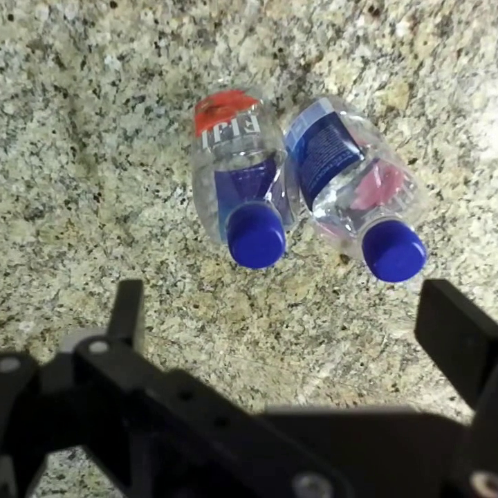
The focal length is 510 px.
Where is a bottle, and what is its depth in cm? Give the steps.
Position in the image: (363, 192)
Endpoints: (316, 225), (398, 157)
Apparent size = √((398 − 316)² + (225 − 157)²) = 107 px
Actual size ≈ 6.3 cm
Depth = focal length × actual size / apparent size = 510 × 6.3 / 107 = 30.0 cm
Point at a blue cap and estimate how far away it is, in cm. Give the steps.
Position in the image: (394, 251)
Endpoints: (379, 222), (407, 279)
Apparent size = √((407 − 379)² + (279 − 222)²) = 64 px
Actual size ≈ 3.4 cm
Depth = focal length × actual size / apparent size = 510 × 3.4 / 64 = 27.1 cm
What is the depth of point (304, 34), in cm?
37.4
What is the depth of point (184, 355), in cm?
54.3
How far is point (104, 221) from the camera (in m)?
0.465
